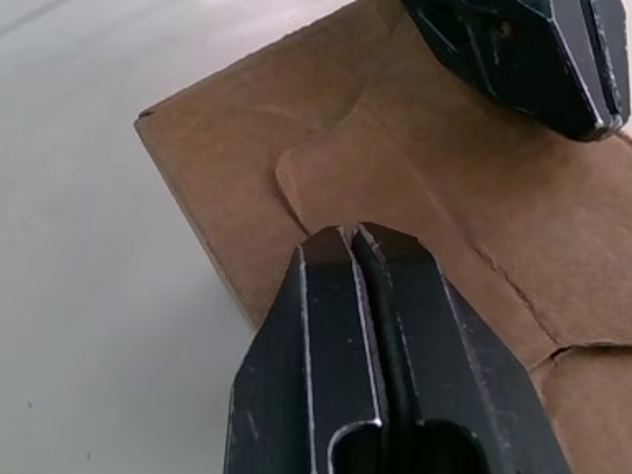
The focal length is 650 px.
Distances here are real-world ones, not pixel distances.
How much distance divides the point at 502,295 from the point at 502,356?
0.096ft

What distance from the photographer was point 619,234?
3.98 inches

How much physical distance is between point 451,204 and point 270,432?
58mm

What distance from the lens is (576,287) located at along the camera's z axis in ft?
0.319

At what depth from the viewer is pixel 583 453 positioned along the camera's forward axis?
0.086m

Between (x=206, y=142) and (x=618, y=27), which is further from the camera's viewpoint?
(x=206, y=142)

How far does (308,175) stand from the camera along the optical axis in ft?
0.379

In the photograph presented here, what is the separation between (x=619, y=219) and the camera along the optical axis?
10.2 cm

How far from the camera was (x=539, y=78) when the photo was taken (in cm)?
9.6

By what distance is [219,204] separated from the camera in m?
0.115

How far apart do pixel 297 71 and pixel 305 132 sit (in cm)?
1.5

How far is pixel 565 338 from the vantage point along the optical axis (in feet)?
0.308

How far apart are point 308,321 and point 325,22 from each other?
0.267 ft

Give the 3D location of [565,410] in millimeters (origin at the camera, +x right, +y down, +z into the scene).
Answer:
(34, 24, 90)

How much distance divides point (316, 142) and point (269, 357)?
5.8cm

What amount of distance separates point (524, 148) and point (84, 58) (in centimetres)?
16.3

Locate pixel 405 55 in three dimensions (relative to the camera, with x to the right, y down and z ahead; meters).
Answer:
(0.017, -0.035, 0.125)

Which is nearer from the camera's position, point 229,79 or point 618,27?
point 618,27

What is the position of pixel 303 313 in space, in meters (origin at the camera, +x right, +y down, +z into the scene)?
(-0.001, 0.008, 0.072)

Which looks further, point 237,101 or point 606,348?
point 237,101

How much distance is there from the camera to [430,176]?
0.111m
